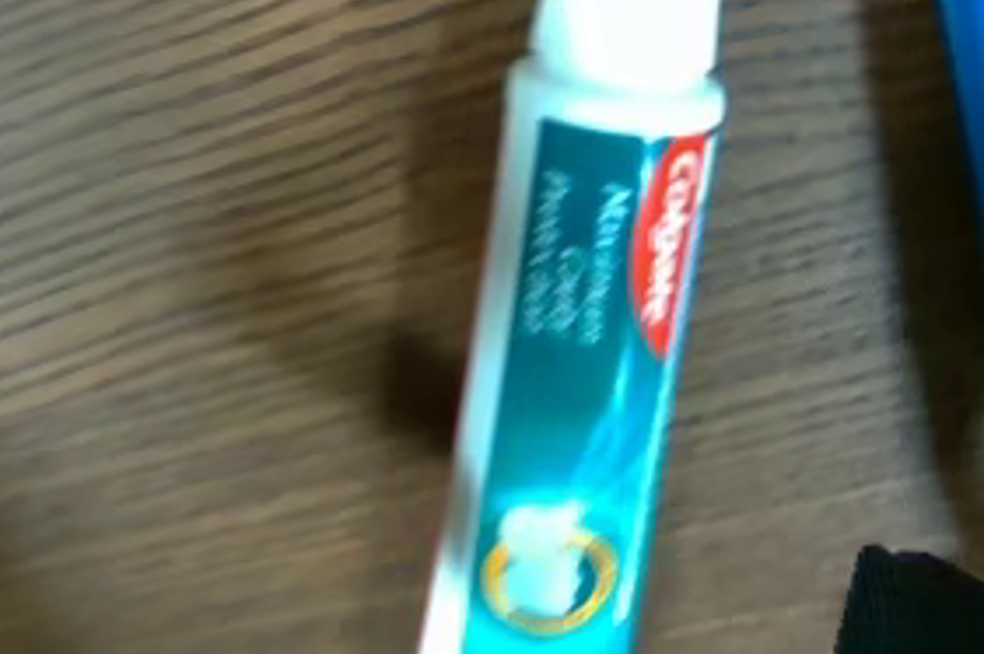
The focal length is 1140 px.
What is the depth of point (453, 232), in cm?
13.6
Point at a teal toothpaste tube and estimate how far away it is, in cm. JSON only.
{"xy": [614, 110], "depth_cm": 10.9}
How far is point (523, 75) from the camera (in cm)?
11.4
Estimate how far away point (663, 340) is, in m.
0.118
